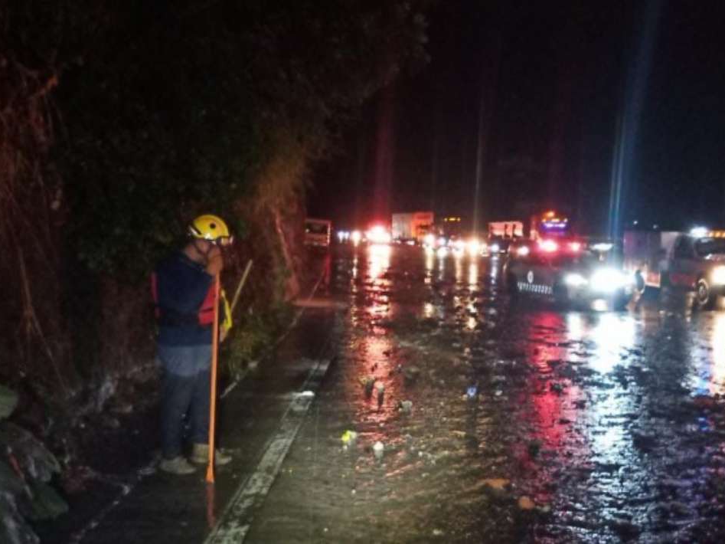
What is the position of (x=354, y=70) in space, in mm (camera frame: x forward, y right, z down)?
(11310, -99, -2415)

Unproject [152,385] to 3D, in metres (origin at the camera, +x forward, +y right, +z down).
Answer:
(9.84, -2.16, 1.16)

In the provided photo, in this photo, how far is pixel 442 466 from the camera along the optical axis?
734cm

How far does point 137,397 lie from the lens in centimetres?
937

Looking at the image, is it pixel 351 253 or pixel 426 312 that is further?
pixel 351 253

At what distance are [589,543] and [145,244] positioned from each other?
479 cm

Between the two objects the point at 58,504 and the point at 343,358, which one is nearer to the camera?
the point at 58,504

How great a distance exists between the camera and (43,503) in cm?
580

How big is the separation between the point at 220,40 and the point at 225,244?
2.86 metres

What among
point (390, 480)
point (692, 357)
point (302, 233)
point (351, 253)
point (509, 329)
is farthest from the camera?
point (351, 253)

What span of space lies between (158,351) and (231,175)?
125 inches

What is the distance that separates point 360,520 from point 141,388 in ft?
14.0

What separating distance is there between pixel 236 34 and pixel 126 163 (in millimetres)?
1912

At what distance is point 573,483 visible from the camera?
272 inches

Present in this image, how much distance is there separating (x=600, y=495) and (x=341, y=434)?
2.63 m

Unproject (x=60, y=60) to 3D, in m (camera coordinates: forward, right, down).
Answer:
(7.70, -2.42, -1.69)

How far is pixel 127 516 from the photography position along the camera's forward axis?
6.05 m

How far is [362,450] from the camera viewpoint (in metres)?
7.80

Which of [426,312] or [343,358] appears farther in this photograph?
[426,312]

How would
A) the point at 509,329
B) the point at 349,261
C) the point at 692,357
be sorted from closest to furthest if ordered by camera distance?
the point at 692,357 → the point at 509,329 → the point at 349,261

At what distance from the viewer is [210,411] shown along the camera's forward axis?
272 inches

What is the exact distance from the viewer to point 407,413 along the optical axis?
30.6 ft

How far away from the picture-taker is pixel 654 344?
14992 mm
